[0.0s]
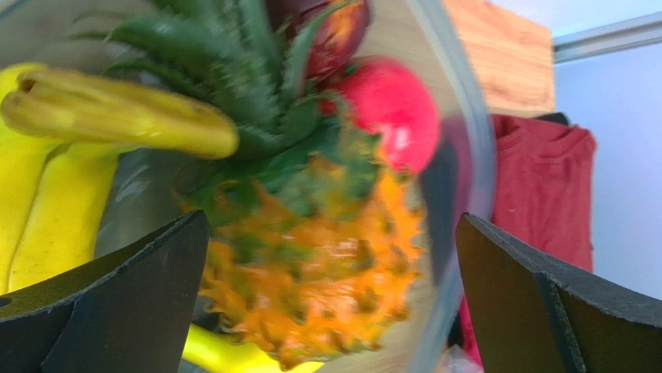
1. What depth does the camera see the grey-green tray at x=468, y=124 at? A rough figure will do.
15 in.
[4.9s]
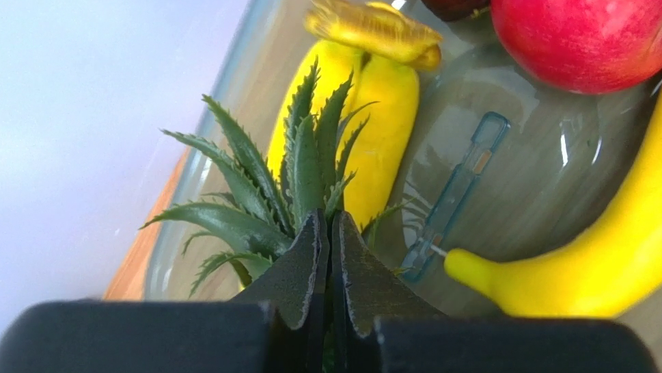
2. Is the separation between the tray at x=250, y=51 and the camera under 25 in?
Yes.
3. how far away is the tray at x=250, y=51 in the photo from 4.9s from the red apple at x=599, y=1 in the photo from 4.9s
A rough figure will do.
10 in.
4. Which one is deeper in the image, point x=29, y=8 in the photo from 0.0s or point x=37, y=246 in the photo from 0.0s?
Point x=29, y=8 in the photo from 0.0s.
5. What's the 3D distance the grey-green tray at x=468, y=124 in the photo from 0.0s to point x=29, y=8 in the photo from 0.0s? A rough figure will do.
12 in.
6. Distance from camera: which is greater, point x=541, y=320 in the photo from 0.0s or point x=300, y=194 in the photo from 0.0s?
Point x=300, y=194 in the photo from 0.0s.
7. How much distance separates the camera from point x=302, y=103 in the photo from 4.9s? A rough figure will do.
6 in.
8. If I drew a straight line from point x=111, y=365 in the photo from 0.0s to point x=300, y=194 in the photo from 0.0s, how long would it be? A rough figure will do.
3 in.
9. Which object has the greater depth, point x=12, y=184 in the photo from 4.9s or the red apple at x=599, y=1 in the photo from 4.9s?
Point x=12, y=184 in the photo from 4.9s.
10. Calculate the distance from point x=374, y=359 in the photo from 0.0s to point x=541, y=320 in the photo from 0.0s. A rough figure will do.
10 in.
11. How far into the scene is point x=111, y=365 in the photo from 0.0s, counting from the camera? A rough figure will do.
3 in.
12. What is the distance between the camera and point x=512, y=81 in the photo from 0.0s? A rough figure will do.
18 in.
